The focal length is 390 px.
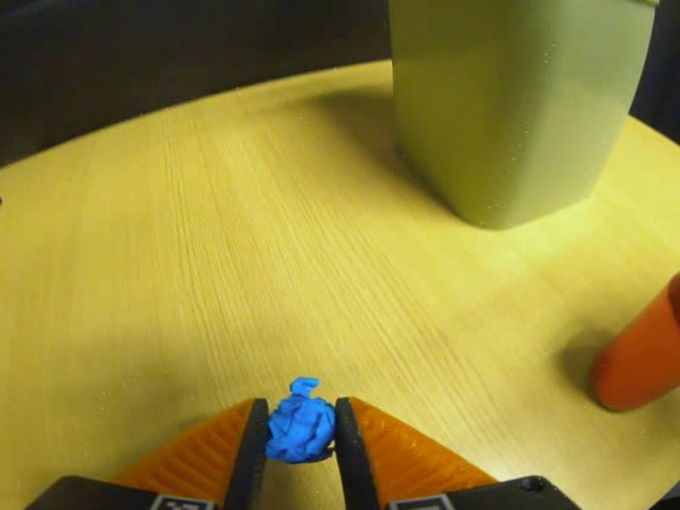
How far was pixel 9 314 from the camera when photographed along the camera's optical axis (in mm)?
246

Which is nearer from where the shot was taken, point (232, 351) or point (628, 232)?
point (232, 351)

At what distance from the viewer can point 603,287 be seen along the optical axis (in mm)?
264

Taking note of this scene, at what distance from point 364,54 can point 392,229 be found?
42.3cm

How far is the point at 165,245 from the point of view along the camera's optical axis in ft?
1.006

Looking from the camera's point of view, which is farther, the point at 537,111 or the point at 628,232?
the point at 628,232

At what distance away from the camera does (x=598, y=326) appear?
0.790 ft

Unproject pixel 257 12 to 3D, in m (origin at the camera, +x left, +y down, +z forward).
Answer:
(0.100, -0.362, 0.406)

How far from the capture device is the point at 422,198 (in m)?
0.343

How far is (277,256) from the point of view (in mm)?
297

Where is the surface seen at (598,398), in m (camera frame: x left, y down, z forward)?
(-0.178, 0.112, 0.202)

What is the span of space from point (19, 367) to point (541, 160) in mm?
439

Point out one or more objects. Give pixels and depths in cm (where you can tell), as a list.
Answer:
- crumpled paper (300,428): 12.7 cm
- garbage bin (517,65): 19.5 cm
- pop can (668,335)

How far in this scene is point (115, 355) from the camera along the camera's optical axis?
23.1 centimetres

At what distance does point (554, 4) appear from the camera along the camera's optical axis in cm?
14.9

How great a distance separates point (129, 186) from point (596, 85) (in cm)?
44.8

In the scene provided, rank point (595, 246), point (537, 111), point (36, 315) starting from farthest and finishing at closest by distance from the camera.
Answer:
1. point (595, 246)
2. point (36, 315)
3. point (537, 111)

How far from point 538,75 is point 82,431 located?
38.9cm
